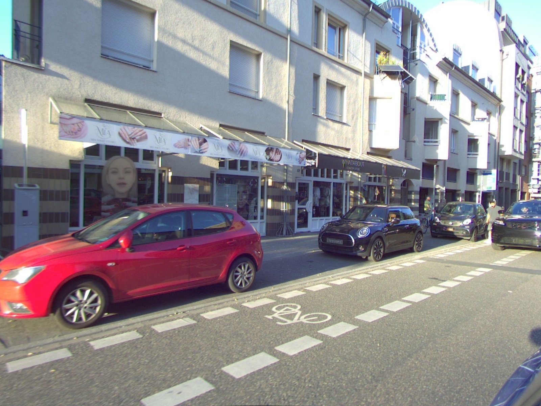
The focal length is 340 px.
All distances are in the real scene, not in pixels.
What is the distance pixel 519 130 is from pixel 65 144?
3889 cm

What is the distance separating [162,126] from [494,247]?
11323 mm

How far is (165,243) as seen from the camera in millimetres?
4754

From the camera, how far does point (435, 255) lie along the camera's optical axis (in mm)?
9694

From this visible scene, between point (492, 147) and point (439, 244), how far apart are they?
2433 centimetres

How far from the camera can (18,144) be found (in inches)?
288

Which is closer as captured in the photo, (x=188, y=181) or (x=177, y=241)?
(x=177, y=241)

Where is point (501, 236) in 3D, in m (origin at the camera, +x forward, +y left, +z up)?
(10.77, -7.25, -1.01)

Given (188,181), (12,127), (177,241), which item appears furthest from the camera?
(188,181)

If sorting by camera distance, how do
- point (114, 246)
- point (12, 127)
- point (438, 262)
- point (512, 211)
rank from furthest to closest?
point (512, 211) > point (438, 262) > point (12, 127) > point (114, 246)

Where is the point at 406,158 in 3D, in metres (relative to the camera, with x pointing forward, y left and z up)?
(19.51, -7.81, 2.44)

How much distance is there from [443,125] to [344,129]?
9.81 meters

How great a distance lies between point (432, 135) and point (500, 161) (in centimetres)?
1404

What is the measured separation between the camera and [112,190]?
9.28 meters

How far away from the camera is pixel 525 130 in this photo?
34749 mm

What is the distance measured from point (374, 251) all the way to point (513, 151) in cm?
3107

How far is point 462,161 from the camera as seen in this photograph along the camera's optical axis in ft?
83.7

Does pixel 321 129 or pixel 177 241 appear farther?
pixel 321 129

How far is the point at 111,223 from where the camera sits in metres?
5.03

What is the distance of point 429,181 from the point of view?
22239 mm

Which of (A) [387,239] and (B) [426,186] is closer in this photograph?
(A) [387,239]

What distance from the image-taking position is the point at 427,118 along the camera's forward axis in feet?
77.0

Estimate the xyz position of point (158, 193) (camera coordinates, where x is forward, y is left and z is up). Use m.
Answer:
(9.72, 3.27, 0.27)
